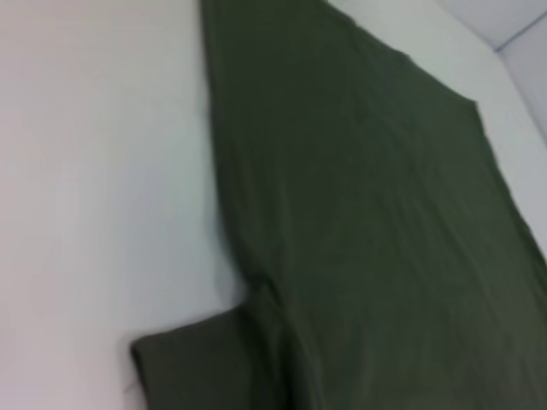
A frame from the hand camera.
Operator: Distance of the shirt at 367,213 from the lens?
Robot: Approx. 46.1 cm
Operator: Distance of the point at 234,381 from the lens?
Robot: Approx. 28.2 cm
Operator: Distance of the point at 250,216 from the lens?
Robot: Approx. 35.7 cm
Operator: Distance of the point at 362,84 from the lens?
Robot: Approx. 59.2 cm
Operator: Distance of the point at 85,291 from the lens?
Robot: Approx. 25.4 cm
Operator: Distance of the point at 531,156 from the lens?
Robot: Approx. 90.7 cm
